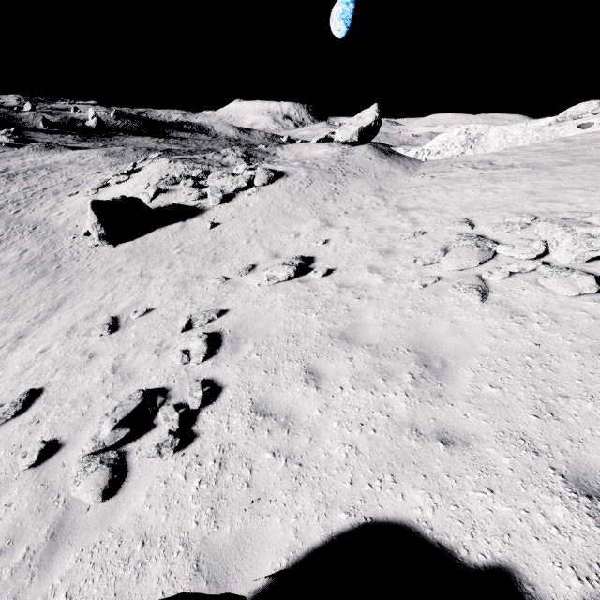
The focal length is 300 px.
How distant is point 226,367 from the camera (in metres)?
6.36

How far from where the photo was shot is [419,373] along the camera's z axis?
4.96 m

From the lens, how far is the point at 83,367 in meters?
7.62

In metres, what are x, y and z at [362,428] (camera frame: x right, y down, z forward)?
(0.92, 1.90, 4.42)

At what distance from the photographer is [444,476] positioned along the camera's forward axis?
11.9ft

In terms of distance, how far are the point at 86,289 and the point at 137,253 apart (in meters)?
3.01

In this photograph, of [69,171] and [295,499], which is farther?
[69,171]

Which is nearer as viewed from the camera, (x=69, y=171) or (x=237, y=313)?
(x=237, y=313)

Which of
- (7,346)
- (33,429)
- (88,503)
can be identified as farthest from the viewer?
(7,346)

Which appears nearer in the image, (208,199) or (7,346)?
(7,346)

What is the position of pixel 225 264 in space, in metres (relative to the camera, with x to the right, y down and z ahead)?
(-2.85, -1.34, 11.48)

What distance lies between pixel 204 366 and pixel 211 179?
53.7 feet

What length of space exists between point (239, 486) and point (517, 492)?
337cm

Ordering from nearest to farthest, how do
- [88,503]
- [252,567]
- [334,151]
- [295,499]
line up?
[252,567] → [295,499] → [88,503] → [334,151]

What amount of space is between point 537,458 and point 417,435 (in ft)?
4.31

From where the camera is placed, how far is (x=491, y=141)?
1973cm

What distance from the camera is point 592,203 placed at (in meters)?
8.37

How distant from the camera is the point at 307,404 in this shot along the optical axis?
5059 mm

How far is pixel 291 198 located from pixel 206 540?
1537cm

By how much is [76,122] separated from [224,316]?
9570 cm

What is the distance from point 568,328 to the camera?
16.2ft

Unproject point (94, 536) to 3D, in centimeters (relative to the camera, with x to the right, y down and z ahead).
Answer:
(-278, 319, 405)

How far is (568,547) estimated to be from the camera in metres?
2.85
